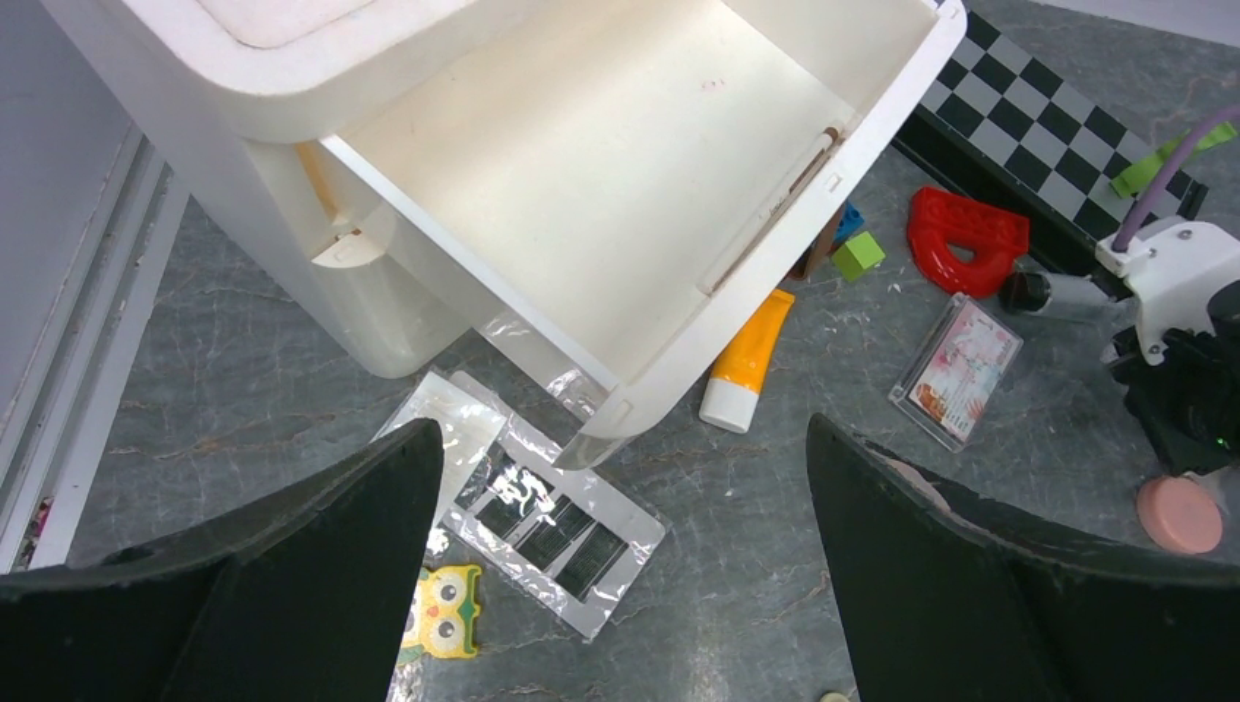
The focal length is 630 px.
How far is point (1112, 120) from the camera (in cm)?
56.3
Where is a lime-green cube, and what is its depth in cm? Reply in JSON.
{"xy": [859, 255], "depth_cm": 47.2}
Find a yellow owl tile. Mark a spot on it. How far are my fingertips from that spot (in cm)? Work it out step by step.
Where the fingertips would meet: pixel (621, 432), depth ~ 14.9 cm
Yellow owl tile: pixel (445, 610), depth ~ 34.3 cm
Ahead = object depth - fingertip depth = 34.3 - 14.9 = 19.4 cm
Right of the fingertips ~ -9.9 cm
Down from the fingertips ~ 12.2 cm
Straight-line distance = sqrt(ahead**2 + right**2 + down**2) = sqrt(19.4**2 + (-9.9)**2 + 12.2**2) = 25.0 cm
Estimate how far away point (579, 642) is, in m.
0.366
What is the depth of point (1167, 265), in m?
0.361
